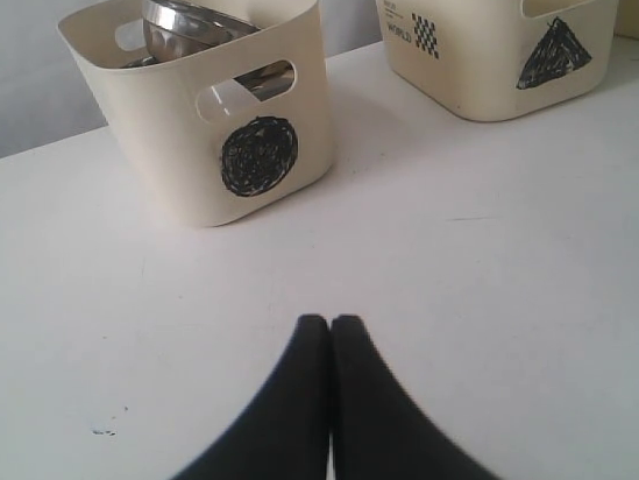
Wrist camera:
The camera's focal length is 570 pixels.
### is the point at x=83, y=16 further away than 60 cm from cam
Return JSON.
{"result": false}

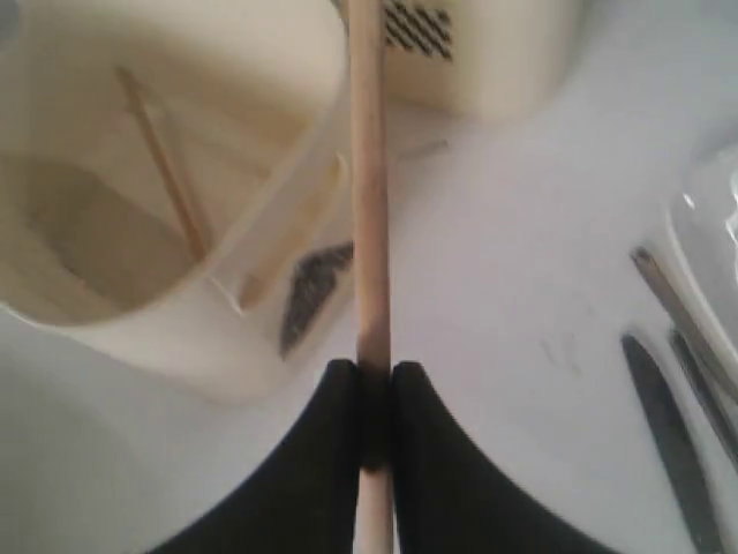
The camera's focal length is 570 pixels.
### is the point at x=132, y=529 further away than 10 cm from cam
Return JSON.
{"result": true}

